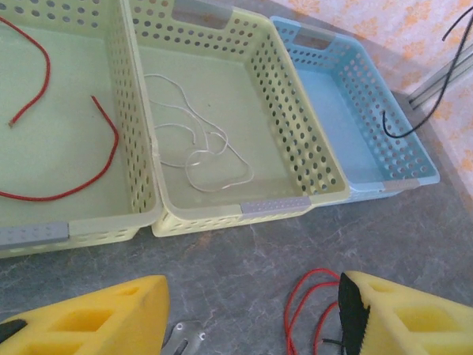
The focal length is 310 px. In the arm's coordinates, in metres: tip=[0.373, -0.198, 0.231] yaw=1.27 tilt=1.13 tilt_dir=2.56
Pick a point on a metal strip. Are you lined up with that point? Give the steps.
Metal strip: at (18, 236)
Going straight down, the gripper lands at: (125, 348)
Offset right in the image ≈ -0.088 m
Offset up in the image ≈ 0.049 m
Image right, in the arm's axes = (cos(yaw), sin(yaw)) = (cos(1.27), sin(1.27)) = (0.296, 0.955)
Image up, in the arm's axes = (-sin(yaw), cos(yaw)) = (-0.955, 0.296)
Move = offset right × image right + offset up × image up = -0.088 × (0.296, 0.955) + 0.049 × (-0.955, 0.296) = (-0.073, -0.070) m
Target = tip + move = (0.373, -0.198) + (-0.073, -0.070) = (0.300, -0.268) m
Distance to move = √((-0.073)² + (-0.070)²) = 0.101 m
Lined up (within 0.02 m)? 0.101 ≥ 0.02, so no
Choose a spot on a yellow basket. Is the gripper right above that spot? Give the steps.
Yellow basket: at (225, 54)
Going straight down, the gripper lands at: (125, 348)
Offset right in the image ≈ 0.057 m
Offset up in the image ≈ 0.397 m
Image right, in the arm's axes = (cos(yaw), sin(yaw)) = (cos(1.27), sin(1.27)) = (0.296, 0.955)
Image up, in the arm's axes = (-sin(yaw), cos(yaw)) = (-0.955, 0.296)
Move = offset right × image right + offset up × image up = 0.057 × (0.296, 0.955) + 0.397 × (-0.955, 0.296) = (-0.362, 0.172) m
Target = tip + move = (0.373, -0.198) + (-0.362, 0.172) = (0.011, -0.026) m
Distance to move = √((-0.362)² + 0.172²) = 0.401 m
Lined up (within 0.02 m)? 0.401 ≥ 0.02, so no
